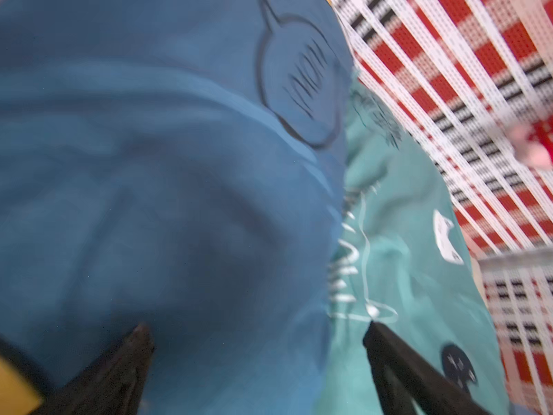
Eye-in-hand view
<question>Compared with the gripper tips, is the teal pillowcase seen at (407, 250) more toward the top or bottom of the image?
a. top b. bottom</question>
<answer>a. top</answer>
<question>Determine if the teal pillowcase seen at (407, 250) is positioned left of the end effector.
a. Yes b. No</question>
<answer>b. No</answer>
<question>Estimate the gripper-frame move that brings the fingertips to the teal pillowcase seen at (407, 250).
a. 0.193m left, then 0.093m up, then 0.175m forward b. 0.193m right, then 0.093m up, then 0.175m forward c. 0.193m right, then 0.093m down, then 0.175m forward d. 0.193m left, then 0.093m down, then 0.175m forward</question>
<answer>c. 0.193m right, then 0.093m down, then 0.175m forward</answer>
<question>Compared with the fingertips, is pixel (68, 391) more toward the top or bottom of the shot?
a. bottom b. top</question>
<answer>a. bottom</answer>
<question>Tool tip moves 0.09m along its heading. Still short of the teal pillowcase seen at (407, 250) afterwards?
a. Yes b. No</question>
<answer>a. Yes</answer>
